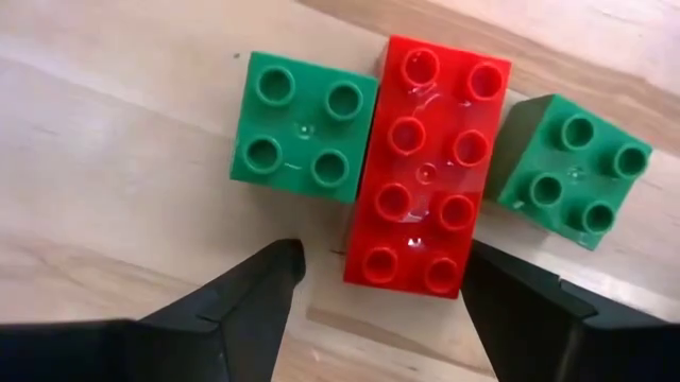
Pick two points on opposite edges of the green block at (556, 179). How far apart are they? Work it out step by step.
True size ~ 3.1 cm
Edge pixels: (535, 221), (591, 112)
Size in the image = sqrt((591 - 535)**2 + (221 - 112)**2) = 123 px
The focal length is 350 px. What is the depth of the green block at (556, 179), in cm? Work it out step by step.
Distance = focal length * true size / size in the image = 350 * 3.1 / 123 = 8.8 cm
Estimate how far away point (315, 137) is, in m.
0.080
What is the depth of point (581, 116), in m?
0.087
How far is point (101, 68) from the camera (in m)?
0.094
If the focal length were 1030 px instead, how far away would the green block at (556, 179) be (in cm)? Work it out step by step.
Distance = focal length * true size / size in the image = 1030 * 3.1 / 123 = 26.0 cm
